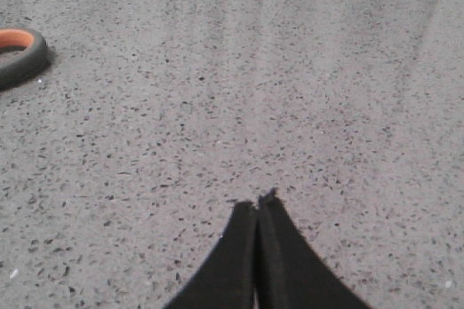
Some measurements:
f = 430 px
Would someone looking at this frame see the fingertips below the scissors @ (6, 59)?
Yes.

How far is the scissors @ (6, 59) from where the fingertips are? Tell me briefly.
Estimated at 17.4 cm.

